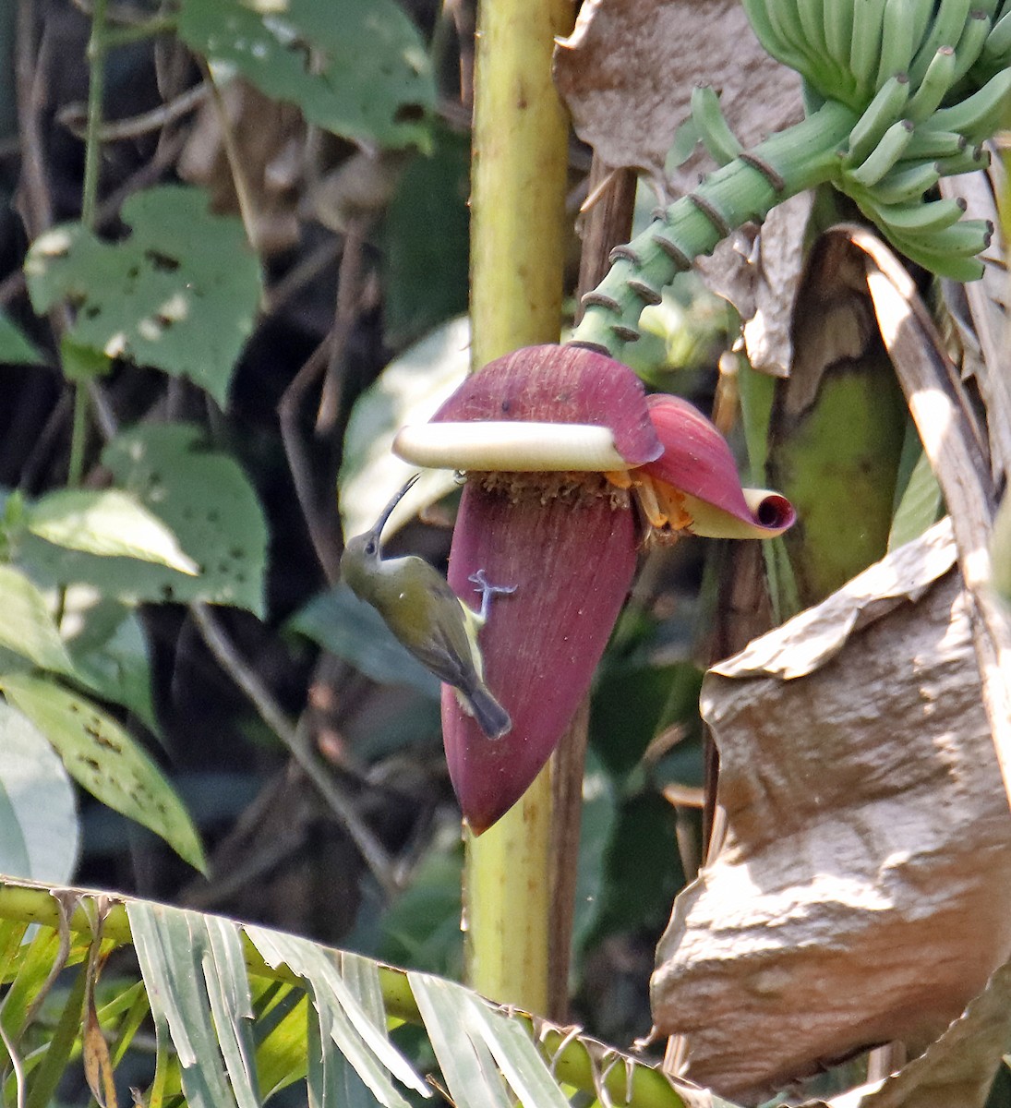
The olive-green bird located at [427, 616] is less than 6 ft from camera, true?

yep

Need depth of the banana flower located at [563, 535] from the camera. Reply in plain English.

The banana flower located at [563, 535] sits about 3.3 ft away.

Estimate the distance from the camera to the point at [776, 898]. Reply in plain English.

4.0 ft or so.

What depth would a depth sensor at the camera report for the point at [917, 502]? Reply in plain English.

About 4.3 ft from the camera.

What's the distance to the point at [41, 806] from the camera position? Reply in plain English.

Maybe 4.3 ft.

